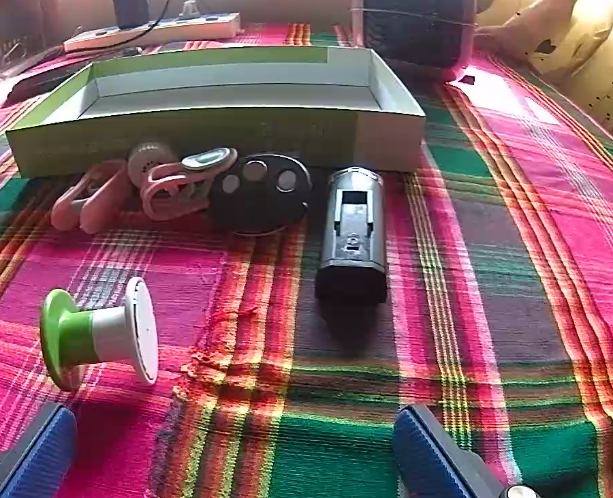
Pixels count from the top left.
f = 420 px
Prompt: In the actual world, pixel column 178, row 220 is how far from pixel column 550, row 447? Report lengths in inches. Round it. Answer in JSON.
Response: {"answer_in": 7}

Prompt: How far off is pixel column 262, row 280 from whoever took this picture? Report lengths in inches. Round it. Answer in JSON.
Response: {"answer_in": 6}

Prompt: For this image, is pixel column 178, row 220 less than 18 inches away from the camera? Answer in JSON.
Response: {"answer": true}

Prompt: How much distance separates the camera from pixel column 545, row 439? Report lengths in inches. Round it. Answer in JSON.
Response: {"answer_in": 4}

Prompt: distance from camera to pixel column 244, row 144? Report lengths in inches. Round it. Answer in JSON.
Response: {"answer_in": 8}

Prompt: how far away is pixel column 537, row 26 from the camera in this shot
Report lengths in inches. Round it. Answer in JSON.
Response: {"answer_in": 20}

